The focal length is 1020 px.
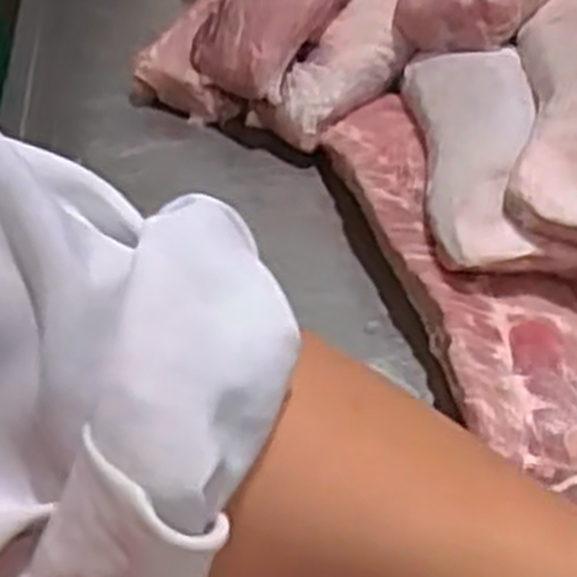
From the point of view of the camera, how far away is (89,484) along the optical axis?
0.848ft

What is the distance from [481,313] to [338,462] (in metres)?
0.441

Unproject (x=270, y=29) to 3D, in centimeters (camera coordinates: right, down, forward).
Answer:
(-1.6, -24.0, 94.8)

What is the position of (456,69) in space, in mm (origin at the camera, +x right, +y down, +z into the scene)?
(150, -196, 894)

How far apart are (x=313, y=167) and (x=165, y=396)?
736mm

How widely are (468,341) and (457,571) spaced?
1.383 feet

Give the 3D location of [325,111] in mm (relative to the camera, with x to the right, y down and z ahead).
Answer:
(34, -166, 952)

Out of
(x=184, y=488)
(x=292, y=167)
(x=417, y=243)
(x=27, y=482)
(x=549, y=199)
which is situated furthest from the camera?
(x=292, y=167)

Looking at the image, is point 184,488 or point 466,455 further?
point 466,455

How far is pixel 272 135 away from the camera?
99.2 centimetres

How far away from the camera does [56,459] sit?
0.912 feet

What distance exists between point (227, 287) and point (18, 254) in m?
0.054

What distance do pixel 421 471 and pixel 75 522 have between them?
0.312 ft

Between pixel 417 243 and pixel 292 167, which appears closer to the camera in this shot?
pixel 417 243

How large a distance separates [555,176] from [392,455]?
449 millimetres

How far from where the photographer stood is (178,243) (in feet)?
0.940

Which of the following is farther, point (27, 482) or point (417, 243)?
point (417, 243)

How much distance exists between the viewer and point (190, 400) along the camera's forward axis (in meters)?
0.254

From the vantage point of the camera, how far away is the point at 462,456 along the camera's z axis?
30.1 centimetres

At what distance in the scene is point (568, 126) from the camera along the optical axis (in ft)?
2.377

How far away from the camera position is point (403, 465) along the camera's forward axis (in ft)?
0.958

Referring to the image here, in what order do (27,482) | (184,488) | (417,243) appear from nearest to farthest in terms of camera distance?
(184,488) → (27,482) → (417,243)

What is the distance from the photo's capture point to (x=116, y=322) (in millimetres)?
268
